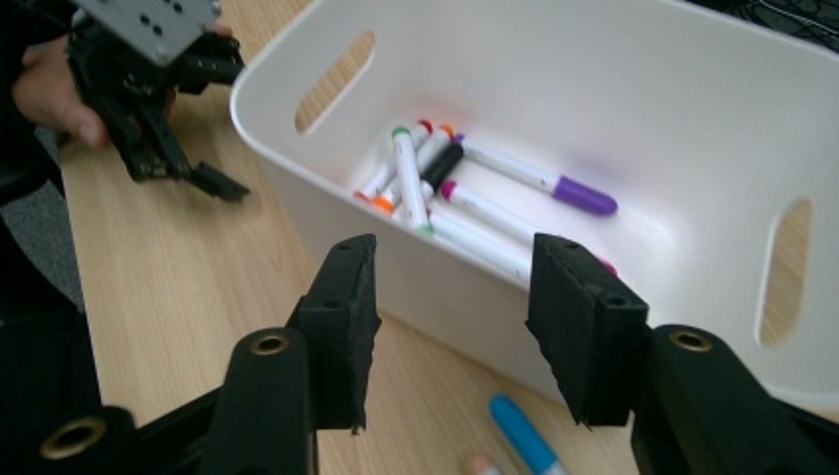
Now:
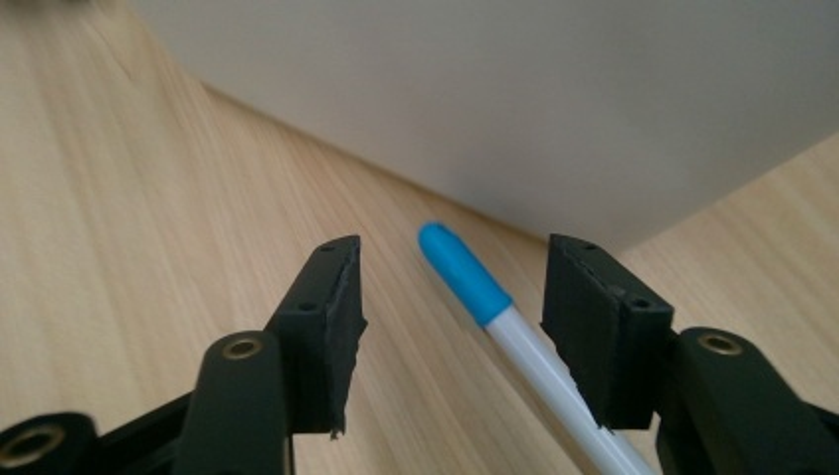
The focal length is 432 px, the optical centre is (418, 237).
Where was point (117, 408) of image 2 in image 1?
out of view
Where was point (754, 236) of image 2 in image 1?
hidden
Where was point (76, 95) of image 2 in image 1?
[237, 280]
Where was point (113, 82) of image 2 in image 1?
[262, 268]
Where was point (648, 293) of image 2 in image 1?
on the gripper
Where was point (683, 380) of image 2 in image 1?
on the gripper
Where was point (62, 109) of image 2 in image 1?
[229, 291]
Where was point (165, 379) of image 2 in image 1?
out of view
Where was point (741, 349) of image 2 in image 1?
on the gripper
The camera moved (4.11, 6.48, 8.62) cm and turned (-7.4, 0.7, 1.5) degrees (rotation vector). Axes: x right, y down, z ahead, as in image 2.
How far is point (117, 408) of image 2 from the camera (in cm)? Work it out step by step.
In image 1: out of view, so can't triangulate
Depth ~ 16.4 cm
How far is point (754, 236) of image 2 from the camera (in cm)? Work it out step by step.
In image 1: hidden, so can't triangulate
Depth ~ 19.7 cm
